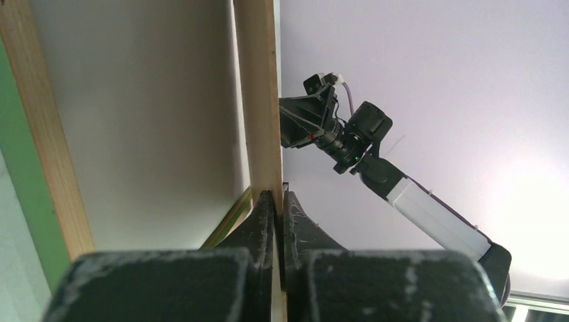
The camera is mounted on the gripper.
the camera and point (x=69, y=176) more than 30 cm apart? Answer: Nope
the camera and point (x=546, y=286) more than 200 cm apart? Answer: Nope
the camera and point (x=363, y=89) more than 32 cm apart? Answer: Yep
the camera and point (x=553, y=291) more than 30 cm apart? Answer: Yep
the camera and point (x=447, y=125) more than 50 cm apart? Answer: Yep
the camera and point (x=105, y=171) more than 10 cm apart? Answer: Yep
